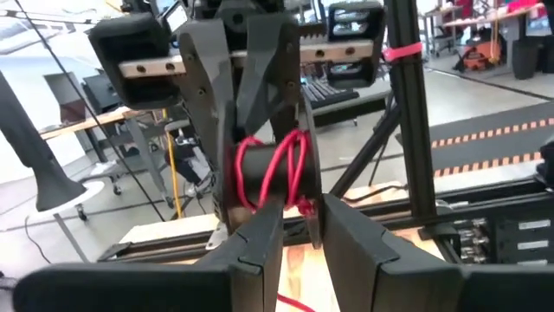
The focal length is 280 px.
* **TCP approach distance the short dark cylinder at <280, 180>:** 0.6 cm
